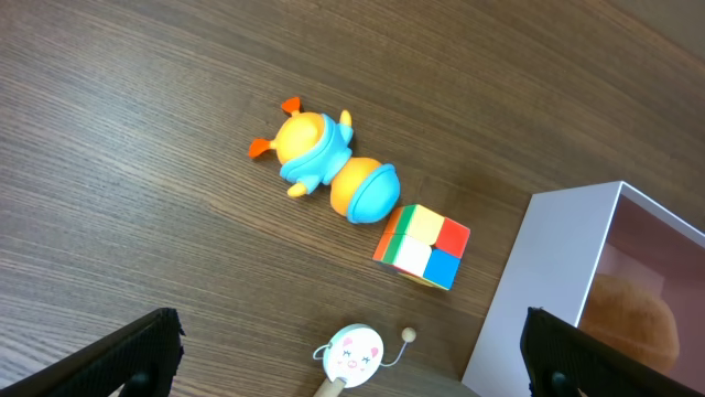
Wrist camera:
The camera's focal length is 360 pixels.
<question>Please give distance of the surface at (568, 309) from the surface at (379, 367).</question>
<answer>15.3 centimetres</answer>
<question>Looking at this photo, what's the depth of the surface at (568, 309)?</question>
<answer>26.0 centimetres</answer>
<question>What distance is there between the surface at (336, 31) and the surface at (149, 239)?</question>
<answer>23.3 centimetres</answer>
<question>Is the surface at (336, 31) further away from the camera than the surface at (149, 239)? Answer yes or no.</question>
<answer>Yes</answer>
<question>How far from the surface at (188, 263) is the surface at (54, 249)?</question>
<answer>8.9 centimetres</answer>
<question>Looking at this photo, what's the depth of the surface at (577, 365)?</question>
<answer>7.2 centimetres</answer>
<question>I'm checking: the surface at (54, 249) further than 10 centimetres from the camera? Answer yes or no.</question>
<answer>Yes</answer>
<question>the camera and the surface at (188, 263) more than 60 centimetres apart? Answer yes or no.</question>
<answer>No</answer>
